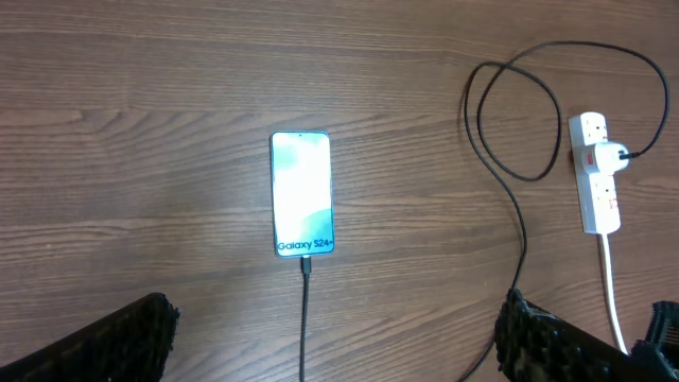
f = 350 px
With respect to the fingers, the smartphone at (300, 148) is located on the left.
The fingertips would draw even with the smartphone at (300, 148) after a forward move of 35.5 centimeters.
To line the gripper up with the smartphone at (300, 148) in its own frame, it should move 5.1 centimeters left and 7.3 centimeters down.
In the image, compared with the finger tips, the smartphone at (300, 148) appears higher.
